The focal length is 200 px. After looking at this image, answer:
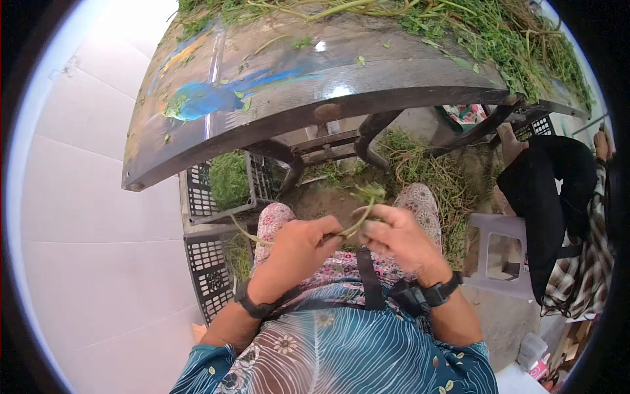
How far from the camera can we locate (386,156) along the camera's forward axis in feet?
2.98

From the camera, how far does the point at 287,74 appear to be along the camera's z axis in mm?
193

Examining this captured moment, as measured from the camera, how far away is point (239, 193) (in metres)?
0.83

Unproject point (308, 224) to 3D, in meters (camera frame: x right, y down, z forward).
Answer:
(-0.006, 0.026, 0.239)

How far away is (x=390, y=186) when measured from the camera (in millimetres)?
884

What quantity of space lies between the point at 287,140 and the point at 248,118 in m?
0.84

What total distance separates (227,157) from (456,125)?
4.246 ft

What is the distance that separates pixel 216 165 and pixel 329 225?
33.61 inches

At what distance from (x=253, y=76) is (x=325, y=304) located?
327 millimetres

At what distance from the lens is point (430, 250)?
21.7cm

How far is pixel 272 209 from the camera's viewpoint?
552 millimetres

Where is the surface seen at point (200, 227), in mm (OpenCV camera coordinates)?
(-683, 143, 1074)

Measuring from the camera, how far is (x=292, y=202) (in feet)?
3.12

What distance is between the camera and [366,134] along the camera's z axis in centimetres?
46.6

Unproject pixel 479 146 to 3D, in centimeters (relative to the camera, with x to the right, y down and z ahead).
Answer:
(89.6, -30.6, 79.0)

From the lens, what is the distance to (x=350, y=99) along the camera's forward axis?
7.39 inches

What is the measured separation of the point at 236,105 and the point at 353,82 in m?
0.13

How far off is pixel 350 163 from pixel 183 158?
796mm

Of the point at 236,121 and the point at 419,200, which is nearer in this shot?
the point at 236,121
